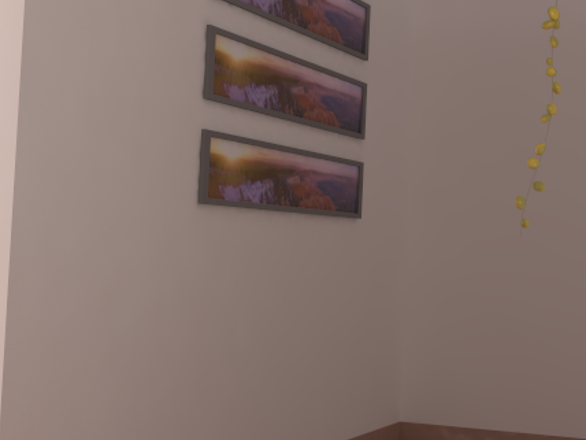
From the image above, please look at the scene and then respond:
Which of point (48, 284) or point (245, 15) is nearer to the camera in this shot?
point (48, 284)

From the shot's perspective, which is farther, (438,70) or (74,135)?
(438,70)

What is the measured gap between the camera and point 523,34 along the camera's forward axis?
5719 mm

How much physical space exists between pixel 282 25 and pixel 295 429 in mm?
1578

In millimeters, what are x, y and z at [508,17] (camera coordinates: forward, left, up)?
(5753, -1036, 976)

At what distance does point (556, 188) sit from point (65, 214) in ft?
9.46

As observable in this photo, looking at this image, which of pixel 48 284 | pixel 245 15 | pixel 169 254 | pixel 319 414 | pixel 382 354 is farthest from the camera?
pixel 382 354

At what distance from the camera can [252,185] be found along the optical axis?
442 centimetres

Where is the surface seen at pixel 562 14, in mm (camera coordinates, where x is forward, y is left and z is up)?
(5640, -1273, 973)

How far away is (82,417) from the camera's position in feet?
11.6

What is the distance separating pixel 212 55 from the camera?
13.5 feet

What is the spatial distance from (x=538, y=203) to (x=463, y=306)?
2.02ft

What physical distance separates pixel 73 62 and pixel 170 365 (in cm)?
107

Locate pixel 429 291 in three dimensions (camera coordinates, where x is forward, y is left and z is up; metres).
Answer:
(5.88, -0.66, -0.35)

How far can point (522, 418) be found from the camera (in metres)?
5.66

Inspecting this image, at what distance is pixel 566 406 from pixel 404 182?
1307mm

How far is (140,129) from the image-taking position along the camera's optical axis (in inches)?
148

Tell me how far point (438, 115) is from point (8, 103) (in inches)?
119

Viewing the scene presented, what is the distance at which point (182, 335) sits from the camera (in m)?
4.03

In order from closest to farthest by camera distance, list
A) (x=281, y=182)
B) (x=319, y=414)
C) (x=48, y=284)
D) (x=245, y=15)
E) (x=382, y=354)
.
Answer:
1. (x=48, y=284)
2. (x=245, y=15)
3. (x=281, y=182)
4. (x=319, y=414)
5. (x=382, y=354)

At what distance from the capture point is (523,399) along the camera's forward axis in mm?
5656

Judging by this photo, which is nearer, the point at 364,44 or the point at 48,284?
the point at 48,284

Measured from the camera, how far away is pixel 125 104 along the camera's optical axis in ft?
12.1
